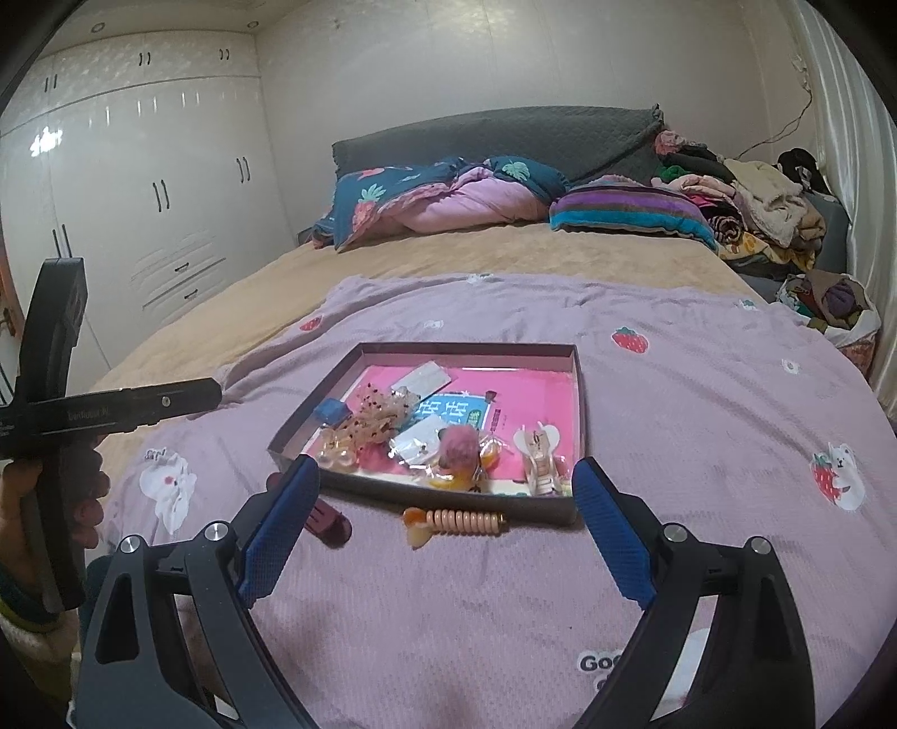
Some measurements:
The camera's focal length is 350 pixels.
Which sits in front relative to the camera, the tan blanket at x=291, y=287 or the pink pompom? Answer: pink pompom
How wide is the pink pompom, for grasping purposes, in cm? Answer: 3.3
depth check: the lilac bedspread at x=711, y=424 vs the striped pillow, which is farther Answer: striped pillow
